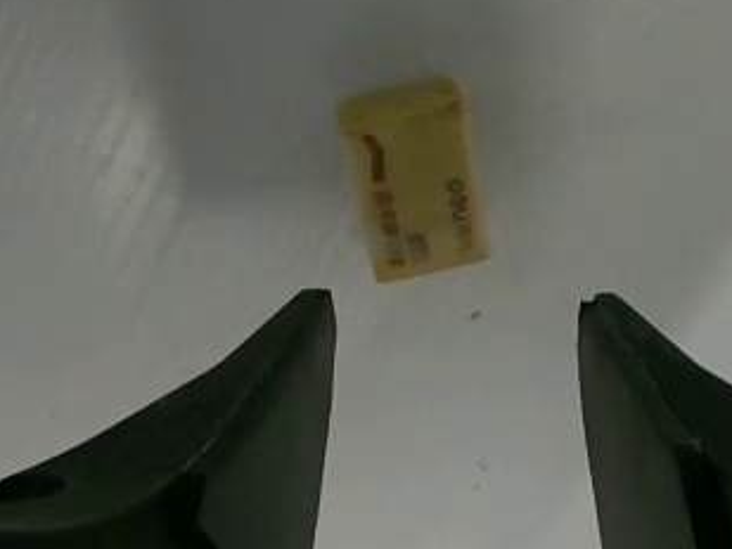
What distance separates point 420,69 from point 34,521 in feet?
0.38

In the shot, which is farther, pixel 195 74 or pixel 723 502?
pixel 195 74

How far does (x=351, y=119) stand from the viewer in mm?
159

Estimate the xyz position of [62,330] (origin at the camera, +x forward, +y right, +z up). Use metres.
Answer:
(0.184, -0.057, -0.010)

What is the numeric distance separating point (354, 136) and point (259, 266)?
1.45 inches

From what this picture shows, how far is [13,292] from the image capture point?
179mm

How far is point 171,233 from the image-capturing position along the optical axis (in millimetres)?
176

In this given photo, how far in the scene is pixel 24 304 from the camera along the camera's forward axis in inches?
7.12

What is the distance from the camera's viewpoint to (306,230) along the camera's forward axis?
17.9 cm

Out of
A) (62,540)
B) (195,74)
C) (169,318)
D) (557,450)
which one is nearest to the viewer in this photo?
(62,540)

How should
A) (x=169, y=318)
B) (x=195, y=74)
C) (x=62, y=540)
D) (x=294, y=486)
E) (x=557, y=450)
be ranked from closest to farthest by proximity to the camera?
(x=62, y=540), (x=294, y=486), (x=195, y=74), (x=169, y=318), (x=557, y=450)

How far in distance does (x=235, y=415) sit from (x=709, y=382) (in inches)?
2.09

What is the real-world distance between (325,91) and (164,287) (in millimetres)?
49

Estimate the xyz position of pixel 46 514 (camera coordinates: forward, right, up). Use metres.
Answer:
(0.072, -0.023, -0.017)

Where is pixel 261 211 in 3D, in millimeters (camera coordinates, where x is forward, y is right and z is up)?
(176, -19, 12)

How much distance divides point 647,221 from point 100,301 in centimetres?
10.8

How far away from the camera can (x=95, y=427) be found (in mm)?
197

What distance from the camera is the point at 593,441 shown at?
134 millimetres

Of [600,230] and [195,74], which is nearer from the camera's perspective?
[195,74]

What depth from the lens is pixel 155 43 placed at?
158 mm

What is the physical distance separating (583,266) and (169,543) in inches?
5.26

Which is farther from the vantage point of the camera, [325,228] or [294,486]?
[325,228]

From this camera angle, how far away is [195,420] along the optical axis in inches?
3.92
